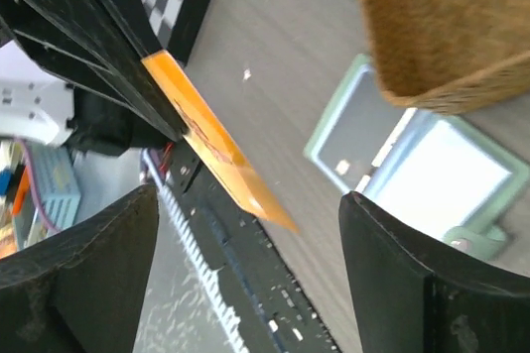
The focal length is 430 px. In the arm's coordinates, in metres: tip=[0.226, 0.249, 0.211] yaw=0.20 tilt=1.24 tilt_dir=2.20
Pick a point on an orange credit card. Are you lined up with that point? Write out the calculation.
Orange credit card: pixel (212, 144)
Spot straight below the gripper: (483, 200)
Gap right in the picture: about -0.021 m
Gap up in the picture: about 0.018 m
Picture right, in the arm's axes = (cos(yaw), sin(yaw)) = (cos(0.20), sin(0.20)) = (0.980, 0.199)
Picture up, in the arm's axes = (-sin(yaw), cos(yaw)) = (-0.199, 0.980)
Move = gap right * picture right + gap up * picture up = -0.021 * (0.980, 0.199) + 0.018 * (-0.199, 0.980) = (-0.024, 0.013) m
Goal = tip + move = (0.226, 0.249) + (-0.024, 0.013) = (0.202, 0.262) m
Length of the move = sqrt((-0.024)^2 + 0.013^2) = 0.027 m
Lined up (within 0.02 m)? 0.027 >= 0.02, so no
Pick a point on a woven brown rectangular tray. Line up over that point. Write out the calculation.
Woven brown rectangular tray: pixel (478, 38)
Spot straight below the gripper: (483, 200)
Gap right in the picture: about 0.003 m
Gap up in the picture: about 0.107 m
Picture right, in the arm's axes = (cos(yaw), sin(yaw)) = (cos(0.20), sin(0.20)) = (0.980, 0.199)
Picture up, in the arm's axes = (-sin(yaw), cos(yaw)) = (-0.199, 0.980)
Move = gap right * picture right + gap up * picture up = 0.003 * (0.980, 0.199) + 0.107 * (-0.199, 0.980) = (-0.018, 0.105) m
Goal = tip + move = (0.226, 0.249) + (-0.018, 0.105) = (0.208, 0.354) m
Length of the move = sqrt((-0.018)^2 + 0.105^2) = 0.107 m
Lined up to begin with (within 0.02 m)? 0.107 >= 0.02, so no
